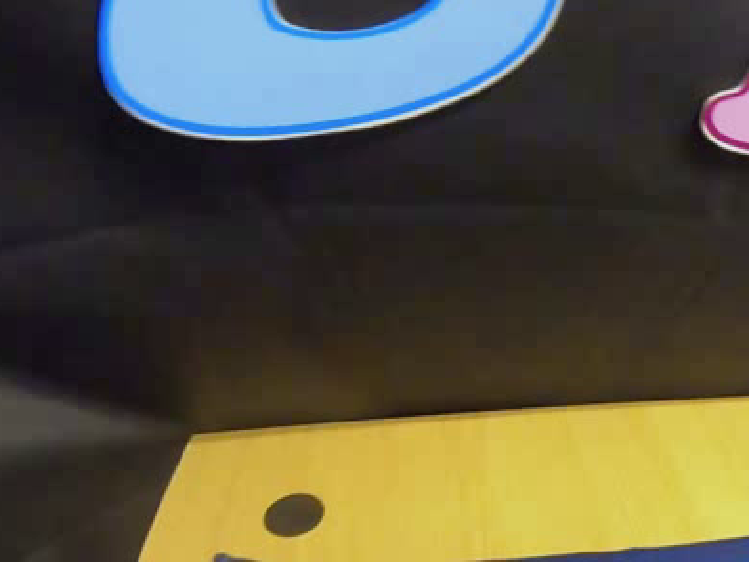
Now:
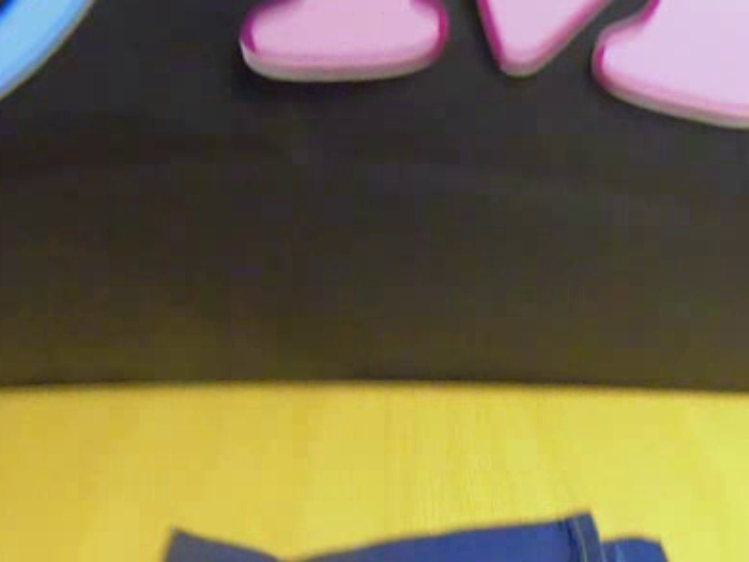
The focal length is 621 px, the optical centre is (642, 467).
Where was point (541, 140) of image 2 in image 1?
out of view
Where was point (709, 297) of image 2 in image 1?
out of view
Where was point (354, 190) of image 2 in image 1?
[746, 241]
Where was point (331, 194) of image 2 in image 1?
[729, 243]
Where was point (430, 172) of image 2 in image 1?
out of view
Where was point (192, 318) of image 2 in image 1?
[572, 339]
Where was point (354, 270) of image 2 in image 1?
[725, 302]
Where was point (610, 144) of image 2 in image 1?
out of view
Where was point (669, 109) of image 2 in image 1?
out of view
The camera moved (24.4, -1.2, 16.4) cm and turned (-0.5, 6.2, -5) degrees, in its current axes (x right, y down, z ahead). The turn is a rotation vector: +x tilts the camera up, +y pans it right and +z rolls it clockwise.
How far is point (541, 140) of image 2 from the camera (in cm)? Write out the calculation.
Same point in image 1: out of view, so can't triangulate
Depth by eye ≈ 35.1 cm
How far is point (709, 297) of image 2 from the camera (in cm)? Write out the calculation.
Same point in image 1: out of view, so can't triangulate
Depth by eye ≈ 54.0 cm
